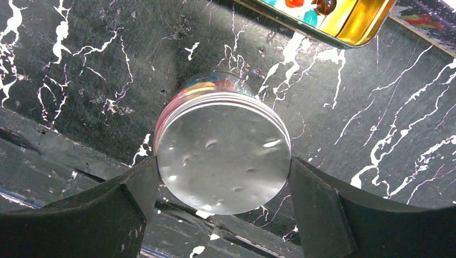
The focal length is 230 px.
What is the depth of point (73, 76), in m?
0.20
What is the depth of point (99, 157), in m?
0.23
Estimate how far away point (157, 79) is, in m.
0.20
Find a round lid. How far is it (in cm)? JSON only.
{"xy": [223, 153], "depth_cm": 13.9}
